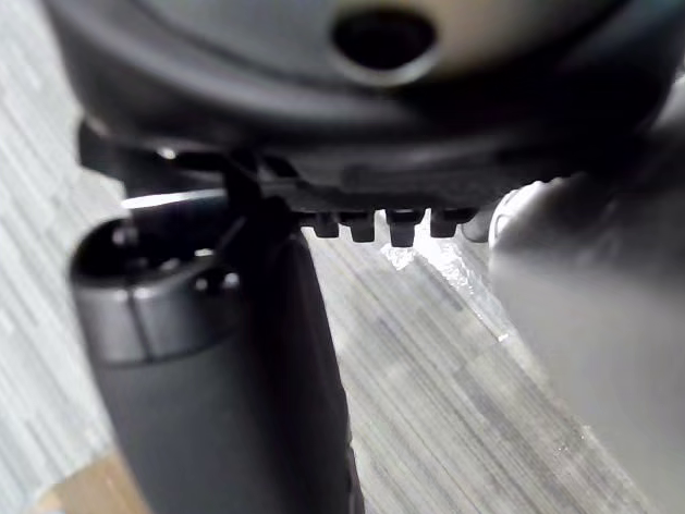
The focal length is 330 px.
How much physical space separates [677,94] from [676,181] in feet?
0.076

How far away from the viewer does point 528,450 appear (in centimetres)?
56.3

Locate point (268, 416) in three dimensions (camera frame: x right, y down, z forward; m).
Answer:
(-0.012, 0.027, 0.055)

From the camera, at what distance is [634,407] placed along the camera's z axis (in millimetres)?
118

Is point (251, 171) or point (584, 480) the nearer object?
point (251, 171)

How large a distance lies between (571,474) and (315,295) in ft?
2.371

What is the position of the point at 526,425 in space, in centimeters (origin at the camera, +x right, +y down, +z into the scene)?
(32.3, 29.6, 56.4)

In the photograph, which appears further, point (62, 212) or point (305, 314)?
point (62, 212)

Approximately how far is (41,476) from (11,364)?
0.300m

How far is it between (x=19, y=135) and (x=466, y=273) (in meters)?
1.108

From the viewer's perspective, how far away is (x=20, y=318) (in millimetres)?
839

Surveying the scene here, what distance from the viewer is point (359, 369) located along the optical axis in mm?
633

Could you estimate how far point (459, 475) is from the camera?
590mm

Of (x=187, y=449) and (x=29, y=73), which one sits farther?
(x=29, y=73)

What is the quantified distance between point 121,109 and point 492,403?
67.1 cm

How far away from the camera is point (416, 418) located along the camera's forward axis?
0.608 m

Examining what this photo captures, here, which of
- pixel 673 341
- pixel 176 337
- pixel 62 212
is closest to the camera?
pixel 176 337

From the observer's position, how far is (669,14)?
0.148 ft

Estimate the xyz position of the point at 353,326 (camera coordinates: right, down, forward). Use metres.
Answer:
(0.022, 0.135, 0.637)

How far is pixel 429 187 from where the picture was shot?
0.212 feet

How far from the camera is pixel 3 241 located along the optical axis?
0.840 meters

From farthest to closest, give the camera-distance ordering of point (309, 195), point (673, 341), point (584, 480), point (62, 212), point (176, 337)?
point (62, 212) > point (584, 480) > point (673, 341) > point (309, 195) > point (176, 337)

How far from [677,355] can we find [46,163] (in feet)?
3.645
